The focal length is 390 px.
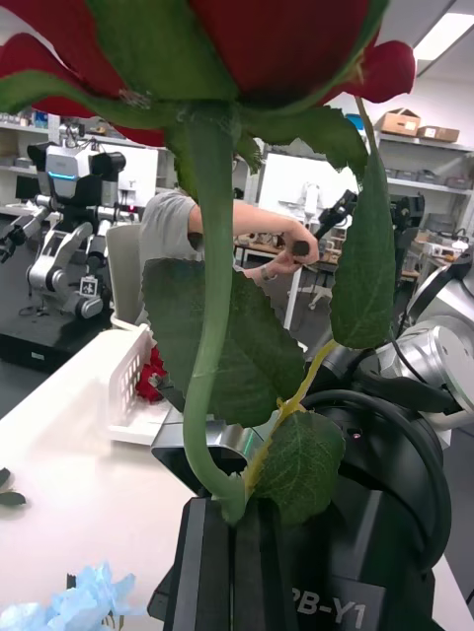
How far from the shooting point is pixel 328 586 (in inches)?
5.32

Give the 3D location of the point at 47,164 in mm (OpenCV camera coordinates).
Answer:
(-1018, -830, 2095)

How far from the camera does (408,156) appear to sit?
4.440 meters

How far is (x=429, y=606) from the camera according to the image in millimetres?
156

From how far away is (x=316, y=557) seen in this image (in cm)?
14.6

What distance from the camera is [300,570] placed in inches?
5.62

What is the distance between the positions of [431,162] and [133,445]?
4894 millimetres

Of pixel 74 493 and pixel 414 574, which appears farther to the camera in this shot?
pixel 74 493

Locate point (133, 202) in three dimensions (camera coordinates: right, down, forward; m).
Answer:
(-0.780, -0.879, 2.991)

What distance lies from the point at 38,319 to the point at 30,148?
1.010 metres

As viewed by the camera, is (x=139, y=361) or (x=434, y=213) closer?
(x=139, y=361)

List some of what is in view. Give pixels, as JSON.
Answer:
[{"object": "stem", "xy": [200, 395]}]

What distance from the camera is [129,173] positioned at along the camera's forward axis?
291.2cm

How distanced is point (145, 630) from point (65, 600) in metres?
0.131

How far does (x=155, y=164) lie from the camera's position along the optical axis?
297.6 cm

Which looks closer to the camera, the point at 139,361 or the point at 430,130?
the point at 139,361

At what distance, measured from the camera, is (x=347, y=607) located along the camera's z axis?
0.127 meters

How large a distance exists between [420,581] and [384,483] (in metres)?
0.038
